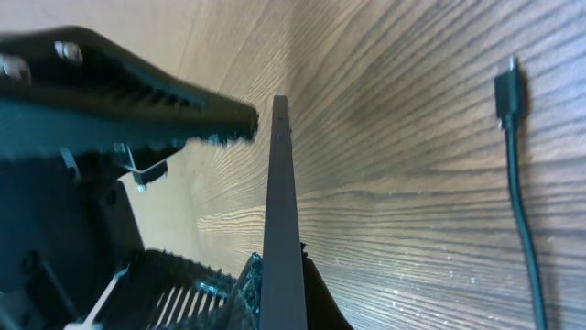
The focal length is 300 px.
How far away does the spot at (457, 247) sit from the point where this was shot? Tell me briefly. Roughly 6.8 inches.
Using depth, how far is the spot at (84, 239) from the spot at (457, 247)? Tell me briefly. Somewhere around 7.7 inches.
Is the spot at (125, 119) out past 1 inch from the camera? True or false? true
